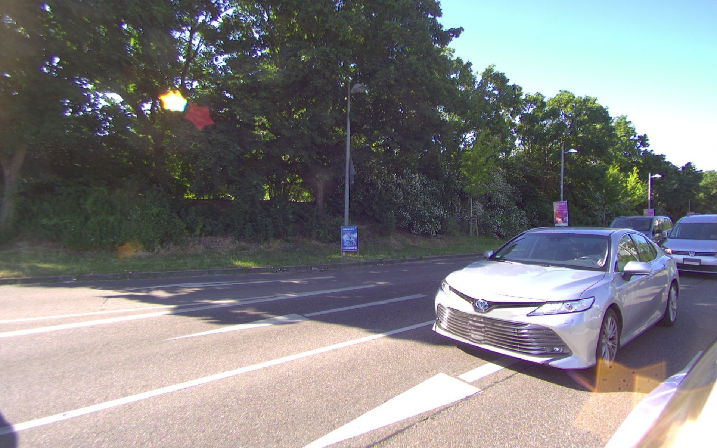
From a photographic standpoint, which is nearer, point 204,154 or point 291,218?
point 204,154

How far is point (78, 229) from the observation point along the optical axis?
11414 mm

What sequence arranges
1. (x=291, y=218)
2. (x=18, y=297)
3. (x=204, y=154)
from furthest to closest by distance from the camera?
(x=291, y=218) > (x=204, y=154) > (x=18, y=297)

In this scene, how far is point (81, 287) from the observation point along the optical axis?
812cm

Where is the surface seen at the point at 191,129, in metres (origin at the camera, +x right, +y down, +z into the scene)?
(-5.10, -2.73, 11.63)

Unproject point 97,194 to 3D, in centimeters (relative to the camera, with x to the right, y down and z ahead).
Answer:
(-859, -81, 1244)

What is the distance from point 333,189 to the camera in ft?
62.4

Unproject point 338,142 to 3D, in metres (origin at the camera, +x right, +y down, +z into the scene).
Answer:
(-0.69, -3.41, 16.90)

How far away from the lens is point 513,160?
2994 centimetres

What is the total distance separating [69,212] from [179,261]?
415cm

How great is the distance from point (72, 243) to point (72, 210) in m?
1.58

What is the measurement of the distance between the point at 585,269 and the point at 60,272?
10.9 m

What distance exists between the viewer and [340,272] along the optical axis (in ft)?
35.9

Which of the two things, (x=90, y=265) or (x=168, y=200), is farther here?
(x=168, y=200)

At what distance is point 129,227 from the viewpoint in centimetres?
1196

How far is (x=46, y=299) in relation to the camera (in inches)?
268

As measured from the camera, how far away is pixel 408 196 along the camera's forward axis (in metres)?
20.6

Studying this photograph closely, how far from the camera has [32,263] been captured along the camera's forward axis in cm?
984

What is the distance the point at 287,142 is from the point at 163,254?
19.0 feet

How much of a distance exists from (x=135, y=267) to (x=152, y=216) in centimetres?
303

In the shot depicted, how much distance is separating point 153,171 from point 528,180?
1064 inches

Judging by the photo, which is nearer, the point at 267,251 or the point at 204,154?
the point at 204,154

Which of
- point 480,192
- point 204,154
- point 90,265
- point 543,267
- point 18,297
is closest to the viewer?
point 543,267
